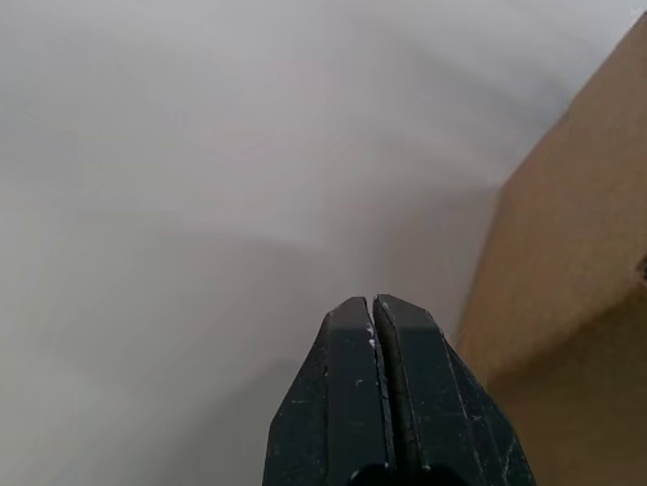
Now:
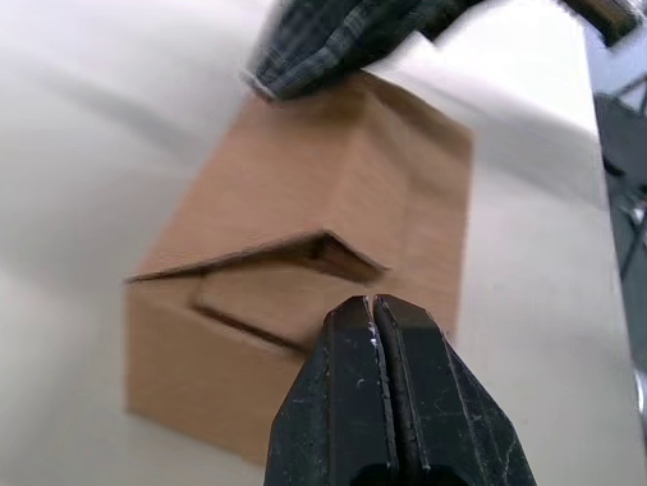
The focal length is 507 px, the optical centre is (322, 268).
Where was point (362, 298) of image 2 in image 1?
on the gripper
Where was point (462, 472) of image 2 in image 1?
on the gripper
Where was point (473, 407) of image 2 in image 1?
on the gripper
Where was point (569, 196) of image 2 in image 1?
out of view
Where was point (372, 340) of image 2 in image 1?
on the gripper
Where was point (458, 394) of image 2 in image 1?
on the gripper
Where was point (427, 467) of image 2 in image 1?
on the gripper
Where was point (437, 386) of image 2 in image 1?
on the gripper
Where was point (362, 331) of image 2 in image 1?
on the gripper
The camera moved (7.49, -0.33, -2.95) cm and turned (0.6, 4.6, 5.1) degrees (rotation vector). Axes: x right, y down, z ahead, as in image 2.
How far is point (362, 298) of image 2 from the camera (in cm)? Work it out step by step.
Same point in image 1: it moves with the camera, so can't triangulate
Estimated depth: about 9.1 cm
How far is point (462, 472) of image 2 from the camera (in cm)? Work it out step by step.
Same point in image 1: it moves with the camera, so can't triangulate
Estimated depth: about 5.6 cm
